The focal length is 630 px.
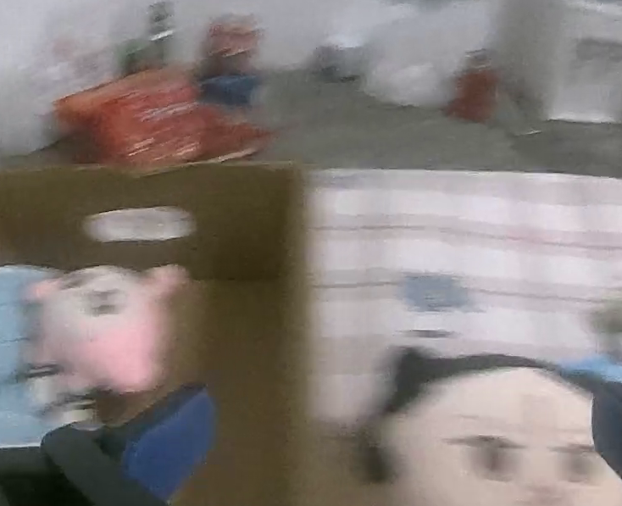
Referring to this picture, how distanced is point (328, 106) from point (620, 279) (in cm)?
115.8

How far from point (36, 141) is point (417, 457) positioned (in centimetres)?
137.5

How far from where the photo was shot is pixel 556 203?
1.885ft

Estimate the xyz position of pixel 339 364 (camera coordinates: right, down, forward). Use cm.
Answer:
(1.9, 7.7, 43.9)

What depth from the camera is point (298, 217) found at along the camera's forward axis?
0.447 meters

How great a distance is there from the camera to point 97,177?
46.0 centimetres

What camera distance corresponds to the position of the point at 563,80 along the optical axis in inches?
59.57

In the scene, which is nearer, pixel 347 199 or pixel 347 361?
pixel 347 361

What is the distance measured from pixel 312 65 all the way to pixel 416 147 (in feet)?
1.516

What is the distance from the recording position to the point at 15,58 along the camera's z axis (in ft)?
4.383

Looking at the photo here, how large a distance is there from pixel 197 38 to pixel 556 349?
1.500 metres

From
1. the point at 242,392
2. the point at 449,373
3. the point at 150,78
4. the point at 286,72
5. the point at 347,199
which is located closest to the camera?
the point at 449,373

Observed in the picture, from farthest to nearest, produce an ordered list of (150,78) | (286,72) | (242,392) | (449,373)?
1. (286,72)
2. (150,78)
3. (242,392)
4. (449,373)

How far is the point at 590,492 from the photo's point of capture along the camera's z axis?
255mm

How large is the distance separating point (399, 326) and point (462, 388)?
5.90 inches

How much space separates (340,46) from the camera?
66.46 inches

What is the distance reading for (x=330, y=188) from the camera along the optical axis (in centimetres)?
59.1

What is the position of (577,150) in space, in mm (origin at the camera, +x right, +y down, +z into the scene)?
(647, -252, 1450)

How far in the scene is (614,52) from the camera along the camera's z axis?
1.439 meters

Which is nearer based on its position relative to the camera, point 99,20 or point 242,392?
point 242,392

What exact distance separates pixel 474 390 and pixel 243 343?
0.632 feet

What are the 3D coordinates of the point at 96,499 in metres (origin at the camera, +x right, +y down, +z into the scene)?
(-0.030, 0.033, 0.078)

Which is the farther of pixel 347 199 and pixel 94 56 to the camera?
pixel 94 56
